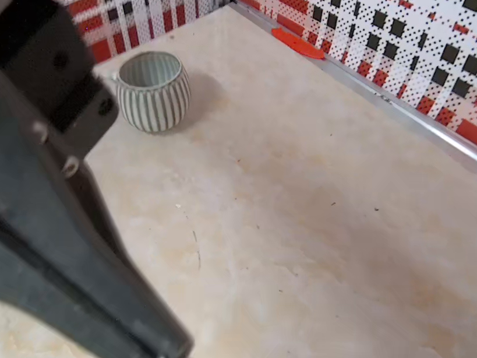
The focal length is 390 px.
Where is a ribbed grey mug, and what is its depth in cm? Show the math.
Position in the image: (160, 99)
Edge pixels: (144, 52), (161, 131)
Apparent size = √((161 - 144)² + (131 - 52)²) = 81 px
Physical size ≈ 11.1 cm
Distance from the camera = focal length · physical size / apparent size = 390 · 11.1 / 81 = 53.4 cm
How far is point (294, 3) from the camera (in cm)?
67.9
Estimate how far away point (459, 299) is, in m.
0.385
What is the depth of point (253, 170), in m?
0.503
